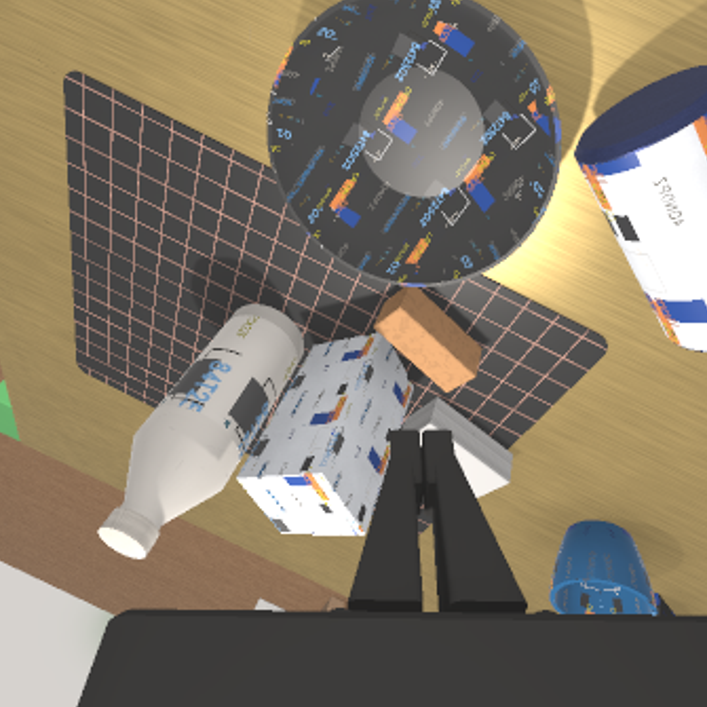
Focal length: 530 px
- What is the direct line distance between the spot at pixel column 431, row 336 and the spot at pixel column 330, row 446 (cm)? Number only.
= 9.7
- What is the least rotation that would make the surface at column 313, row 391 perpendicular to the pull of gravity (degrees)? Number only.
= 90
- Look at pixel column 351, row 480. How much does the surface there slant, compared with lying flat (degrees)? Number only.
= 90
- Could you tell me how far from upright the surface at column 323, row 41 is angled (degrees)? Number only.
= 38
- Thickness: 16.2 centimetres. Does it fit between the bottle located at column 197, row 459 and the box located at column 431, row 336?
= No
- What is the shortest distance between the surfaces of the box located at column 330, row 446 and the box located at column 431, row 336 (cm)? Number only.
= 2.0
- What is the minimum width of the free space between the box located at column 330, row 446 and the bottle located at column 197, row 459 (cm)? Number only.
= 0.9
